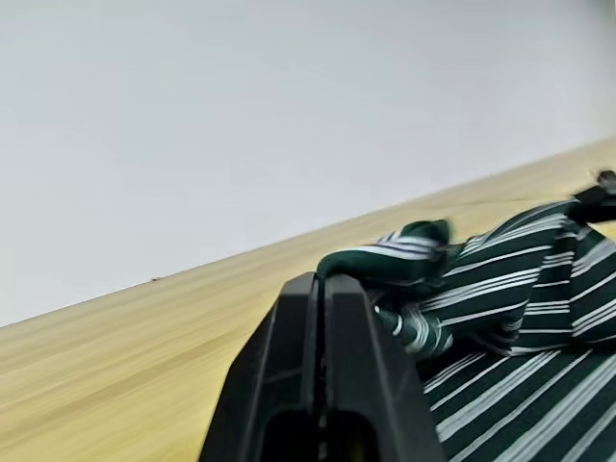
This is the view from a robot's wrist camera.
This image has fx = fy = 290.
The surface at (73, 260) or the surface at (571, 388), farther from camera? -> I think the surface at (73, 260).
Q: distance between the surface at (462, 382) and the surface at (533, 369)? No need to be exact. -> I get 5 cm.
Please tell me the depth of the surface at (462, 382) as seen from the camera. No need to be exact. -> Around 20 cm.
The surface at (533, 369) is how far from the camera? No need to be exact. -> The camera is 20 cm from the surface at (533, 369).
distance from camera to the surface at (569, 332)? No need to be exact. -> Somewhere near 21 cm.
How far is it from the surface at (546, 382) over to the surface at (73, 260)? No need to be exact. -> Best guess: 78 cm.
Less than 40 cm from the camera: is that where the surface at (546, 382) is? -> yep
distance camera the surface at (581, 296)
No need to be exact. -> About 21 cm.
